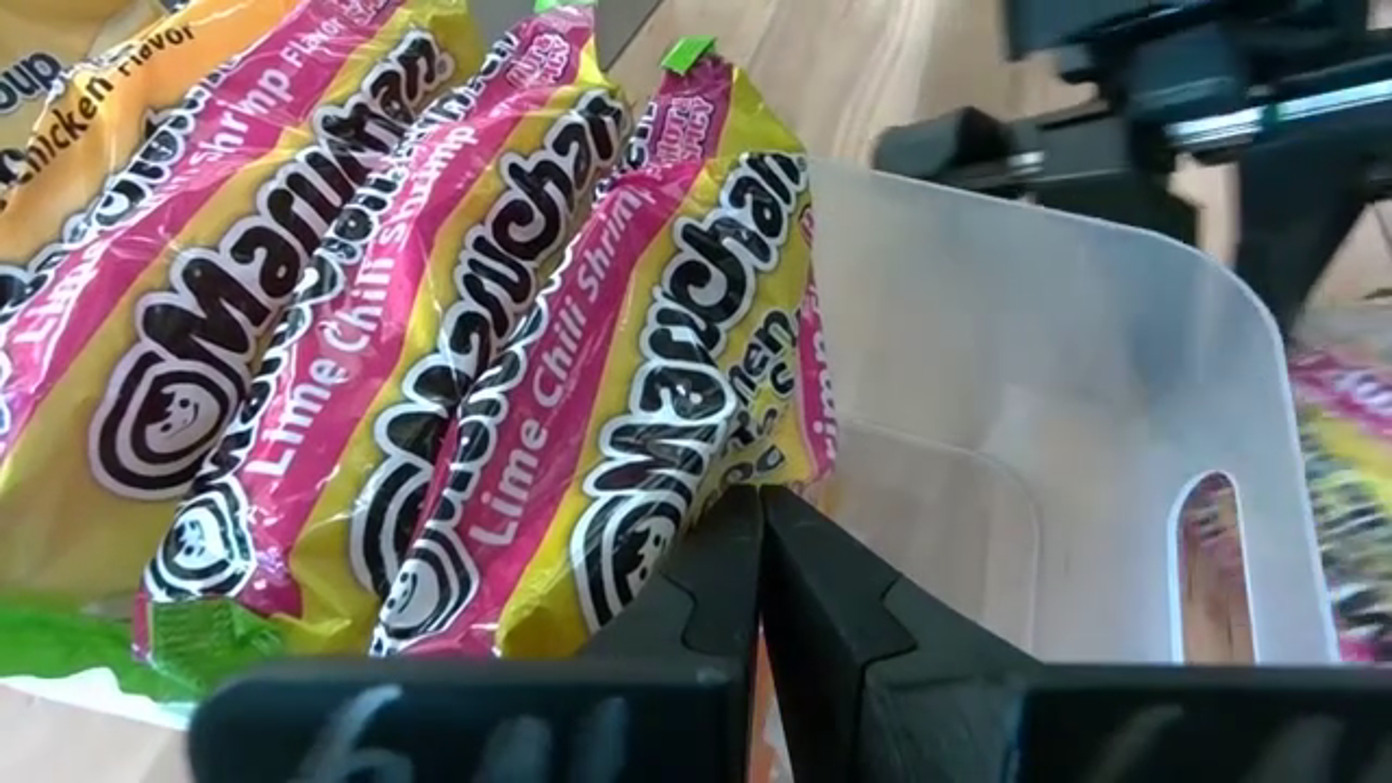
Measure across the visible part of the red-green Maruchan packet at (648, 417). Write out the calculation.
Physical span ≈ 3.4 cm
Opposite edges: (515, 334), (730, 469)
Span in pixels = sqrt((730 - 515)^2 + (469 - 334)^2) = 254 px
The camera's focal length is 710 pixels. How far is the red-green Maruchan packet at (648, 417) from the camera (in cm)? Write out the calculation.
Distance = focal length * physical span / span in pixels = 710 * 3.4 / 254 = 9.5 cm
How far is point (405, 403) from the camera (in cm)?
9.3
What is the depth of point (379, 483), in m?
0.090
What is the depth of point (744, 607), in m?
0.067
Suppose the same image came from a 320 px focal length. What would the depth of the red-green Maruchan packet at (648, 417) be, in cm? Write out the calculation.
Distance = focal length * physical span / span in pixels = 320 * 3.4 / 254 = 4.3 cm
